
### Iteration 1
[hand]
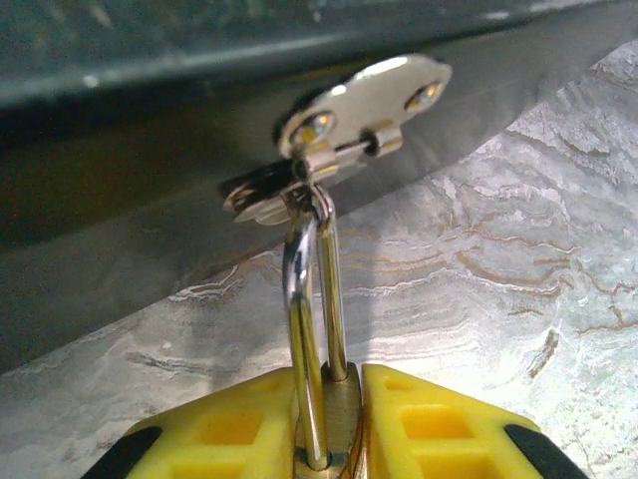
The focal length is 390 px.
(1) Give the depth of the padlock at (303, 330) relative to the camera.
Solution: 2.2 inches

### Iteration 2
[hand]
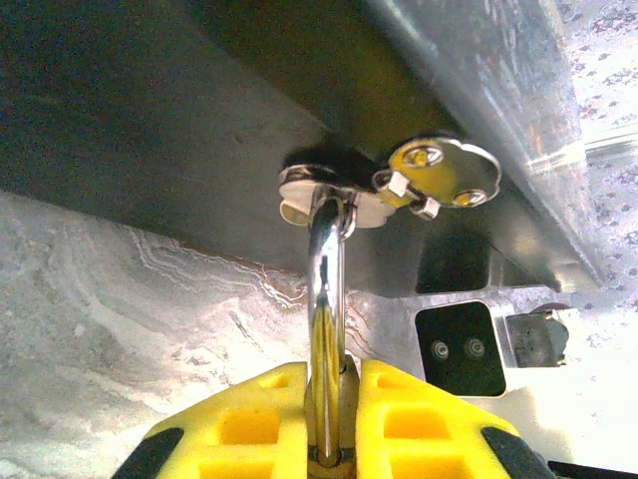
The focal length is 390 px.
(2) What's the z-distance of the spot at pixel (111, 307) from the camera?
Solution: 4.0 inches
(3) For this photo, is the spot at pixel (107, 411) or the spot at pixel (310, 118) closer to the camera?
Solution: the spot at pixel (310, 118)
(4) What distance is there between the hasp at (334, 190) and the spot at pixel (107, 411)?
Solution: 3.3 inches

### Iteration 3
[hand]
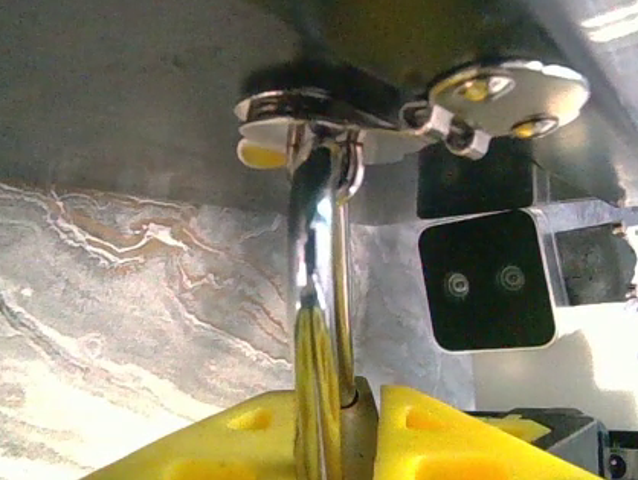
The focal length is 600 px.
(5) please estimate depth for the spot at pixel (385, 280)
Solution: 8.2 inches

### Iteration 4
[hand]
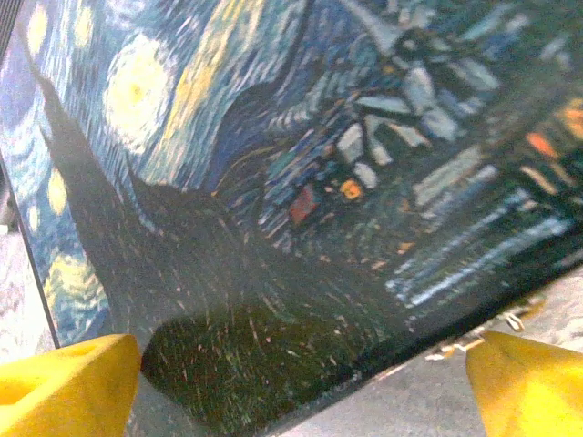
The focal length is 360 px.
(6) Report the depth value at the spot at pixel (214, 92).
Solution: 3.1 inches
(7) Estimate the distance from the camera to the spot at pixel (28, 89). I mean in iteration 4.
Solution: 5.3 inches
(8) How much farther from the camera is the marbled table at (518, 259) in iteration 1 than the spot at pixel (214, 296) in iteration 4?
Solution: 3.0 inches
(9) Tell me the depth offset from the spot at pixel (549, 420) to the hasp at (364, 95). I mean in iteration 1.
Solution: -3.5 inches
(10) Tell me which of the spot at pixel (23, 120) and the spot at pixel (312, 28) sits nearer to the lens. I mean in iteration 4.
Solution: the spot at pixel (312, 28)
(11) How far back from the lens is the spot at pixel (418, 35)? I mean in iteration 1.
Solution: 1.7 inches
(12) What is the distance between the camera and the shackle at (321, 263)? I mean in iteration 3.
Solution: 2.3 inches
